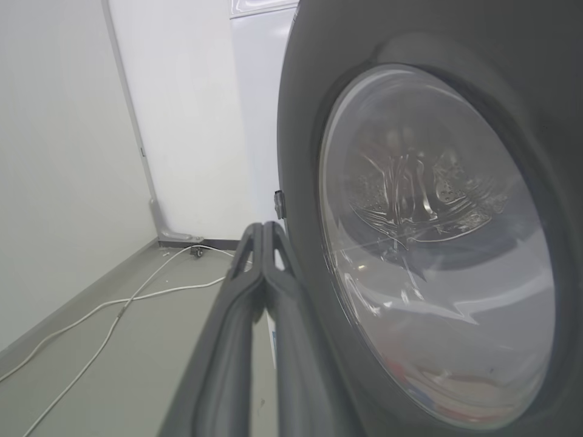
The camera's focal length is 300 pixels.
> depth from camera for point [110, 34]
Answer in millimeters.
1009 millimeters
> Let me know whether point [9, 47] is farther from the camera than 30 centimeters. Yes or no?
yes
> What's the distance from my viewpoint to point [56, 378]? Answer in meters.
0.746 meters
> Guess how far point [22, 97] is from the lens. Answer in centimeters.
75.6 centimeters
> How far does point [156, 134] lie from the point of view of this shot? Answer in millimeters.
1165 millimeters
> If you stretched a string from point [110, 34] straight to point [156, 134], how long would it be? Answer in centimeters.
38.1 centimeters
